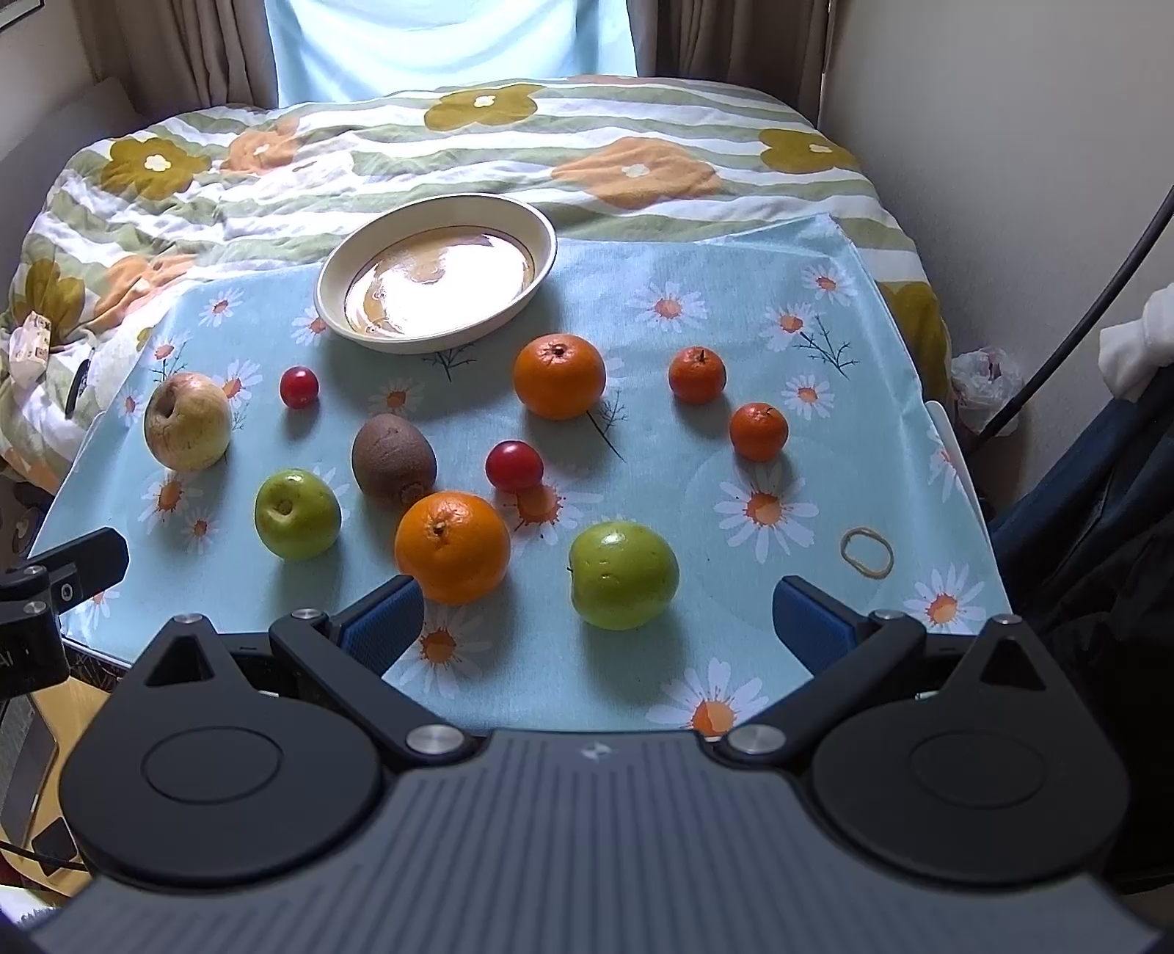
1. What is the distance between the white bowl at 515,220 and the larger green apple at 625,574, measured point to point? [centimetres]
33.8 centimetres
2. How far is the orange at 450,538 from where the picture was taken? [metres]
0.255 metres
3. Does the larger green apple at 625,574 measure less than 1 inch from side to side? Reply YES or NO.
NO
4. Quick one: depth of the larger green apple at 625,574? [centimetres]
24.4 centimetres
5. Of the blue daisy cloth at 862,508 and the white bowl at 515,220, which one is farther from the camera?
The white bowl
